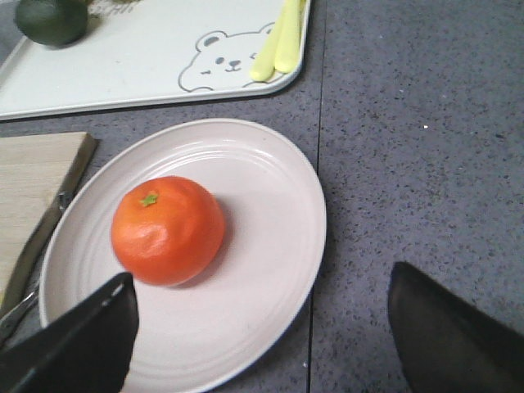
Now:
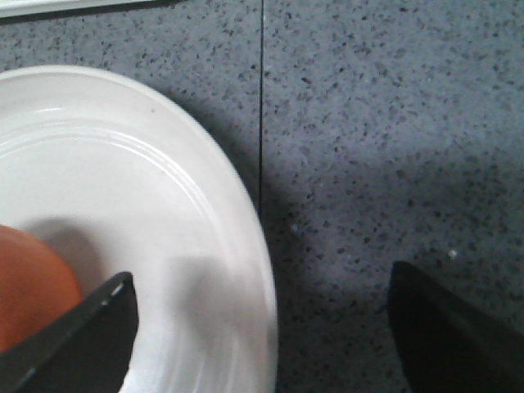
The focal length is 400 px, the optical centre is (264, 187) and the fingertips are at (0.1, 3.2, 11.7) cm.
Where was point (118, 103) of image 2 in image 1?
[245, 139]
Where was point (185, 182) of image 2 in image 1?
[278, 175]
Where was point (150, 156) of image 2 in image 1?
[259, 165]
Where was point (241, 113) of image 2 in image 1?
[308, 146]
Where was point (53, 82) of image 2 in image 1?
[209, 126]
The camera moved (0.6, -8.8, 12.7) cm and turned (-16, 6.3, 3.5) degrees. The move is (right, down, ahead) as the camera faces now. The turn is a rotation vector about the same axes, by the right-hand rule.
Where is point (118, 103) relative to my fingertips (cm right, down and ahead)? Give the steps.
Match in image 1: (245, 139)
Lens distortion: small
Corrected for the turn = (245, 139) rotated by (16, -6.3, -3.5) degrees = (190, 20)
Disparity in y = 20 - 103 = -83 px
Pixels from centre = 20 - 187 = -167 px
Depth = (focal length * move down - pixels from centre * move ahead) / disparity = (400 * (-8.8) - (-167) * 12.7) / (-83) = (-3520 - (-2120.9)) / (-83) = -1399.1 / (-83) = 16.9 cm
Right of the camera = (x - centre x) * depth / focal length = (118 - 264) * 16.9 / 400 = -6.2 cm
Down from the camera = (y - centre y) * depth / focal length = (103 - 187) * 16.9 / 400 = -3.5 cm
Offset = (right, down, depth) - fingertips = (-6.2, -3.5, 16.9) - (0.1, 3.2, 11.7) = (-6.3, -6.7, 5.2) cm
Is that point where the fingertips would close? no
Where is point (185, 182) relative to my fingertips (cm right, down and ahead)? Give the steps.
Match in image 1: (278, 175)
Lens distortion: small
Corrected for the turn = (278, 175) rotated by (16, -6.3, -3.5) degrees = (229, 59)
Disparity in y = 59 - 182 = -123 px
Pixels from centre = 59 - 187 = -128 px
Depth = (focal length * move down - pixels from centre * move ahead) / disparity = (400 * (-8.8) - (-128) * 12.7) / (-123) = (-3520 - (-1625.6)) / (-123) = -1894.4 / (-123) = 15.4 cm
Right of the camera = (x - centre x) * depth / focal length = (185 - 264) * 15.4 / 400 = -3.0 cm
Down from the camera = (y - centre y) * depth / focal length = (182 - 187) * 15.4 / 400 = -0.2 cm
Offset = (right, down, depth) - fingertips = (-3.0, -0.2, 15.4) - (0.1, 3.2, 11.7) = (-3.1, -3.4, 3.7) cm
Is that point where the fingertips would close? no
